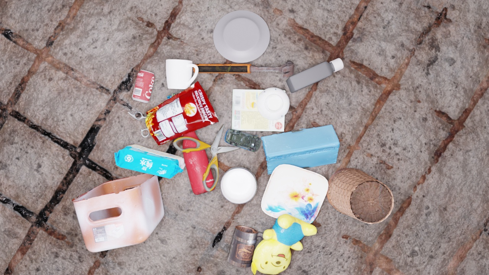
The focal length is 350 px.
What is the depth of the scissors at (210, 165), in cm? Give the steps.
Edge pixels: (184, 136), (209, 192)
Physical size parallel to the image plane ~ 18.8 cm
Size in pixels = sqrt((209 - 184)**2 + (192 - 136)**2) = 61 px
Depth = focal length * physical size / size in pixels = 350 * 18.8 / 61 = 107.9 cm
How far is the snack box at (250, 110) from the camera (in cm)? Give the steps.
Edge pixels: (231, 113), (285, 114)
Physical size parallel to the image plane ~ 17.2 cm
Size in pixels = sqrt((285 - 231)**2 + (114 - 113)**2) = 54 px
Depth = focal length * physical size / size in pixels = 350 * 17.2 / 54 = 111.5 cm
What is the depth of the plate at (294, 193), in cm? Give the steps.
Edge pixels: (266, 185), (322, 203)
Physical size parallel to the image plane ~ 18.8 cm
Size in pixels = sqrt((322 - 266)**2 + (203 - 185)**2) = 59 px
Depth = focal length * physical size / size in pixels = 350 * 18.8 / 59 = 111.5 cm
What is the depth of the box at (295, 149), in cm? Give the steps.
Edge pixels: (265, 156), (340, 143)
Physical size parallel to the image plane ~ 24.3 cm
Size in pixels = sqrt((340 - 265)**2 + (156 - 143)**2) = 76 px
Depth = focal length * physical size / size in pixels = 350 * 24.3 / 76 = 111.9 cm
